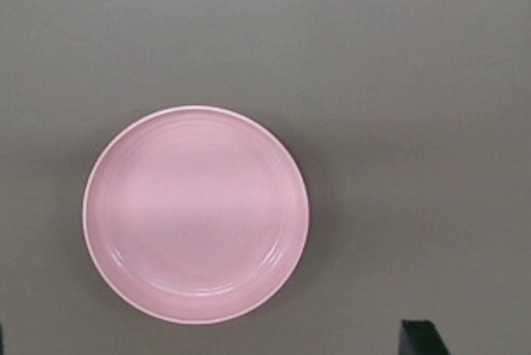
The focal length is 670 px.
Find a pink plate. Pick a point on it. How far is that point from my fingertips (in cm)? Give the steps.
Where the fingertips would meet: at (203, 335), depth: about 16.4 cm
Pink plate: at (196, 208), depth: about 61.1 cm
Forward = object depth - fingertip depth = 61.1 - 16.4 = 44.7 cm
Right of the fingertips: about -3.5 cm
Down from the fingertips: about 5.3 cm
Total distance = sqrt(forward^2 + right^2 + down^2) = sqrt(44.7^2 + (-3.5)^2 + 5.3^2) = 45.1 cm
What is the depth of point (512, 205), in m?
0.62
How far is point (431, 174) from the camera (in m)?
0.61
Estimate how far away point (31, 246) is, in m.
0.61
